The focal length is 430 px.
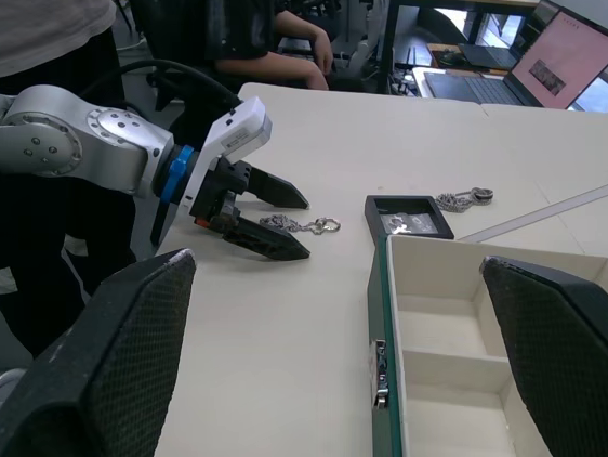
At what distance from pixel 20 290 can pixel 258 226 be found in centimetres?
65.8

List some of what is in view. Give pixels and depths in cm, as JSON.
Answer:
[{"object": "person", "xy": [27, 16], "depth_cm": 53.3}]

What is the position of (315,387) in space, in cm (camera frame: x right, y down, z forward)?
(0.7, 10.1, 26.9)

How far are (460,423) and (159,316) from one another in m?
0.23

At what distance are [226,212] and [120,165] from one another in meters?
0.09

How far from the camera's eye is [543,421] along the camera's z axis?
0.258ft

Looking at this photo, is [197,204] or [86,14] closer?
[197,204]

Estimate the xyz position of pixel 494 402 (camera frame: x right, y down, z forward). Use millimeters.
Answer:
(117, 107, 257)

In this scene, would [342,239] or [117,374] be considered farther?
[342,239]

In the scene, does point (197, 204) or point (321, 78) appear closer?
point (197, 204)

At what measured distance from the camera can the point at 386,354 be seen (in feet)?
0.74

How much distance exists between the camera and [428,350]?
250 millimetres

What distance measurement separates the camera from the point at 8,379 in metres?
0.36

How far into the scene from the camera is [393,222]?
1.310 feet

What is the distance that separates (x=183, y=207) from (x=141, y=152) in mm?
53

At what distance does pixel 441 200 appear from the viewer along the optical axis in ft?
1.46

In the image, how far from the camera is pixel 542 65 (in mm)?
1034

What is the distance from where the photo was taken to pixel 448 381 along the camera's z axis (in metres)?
0.26
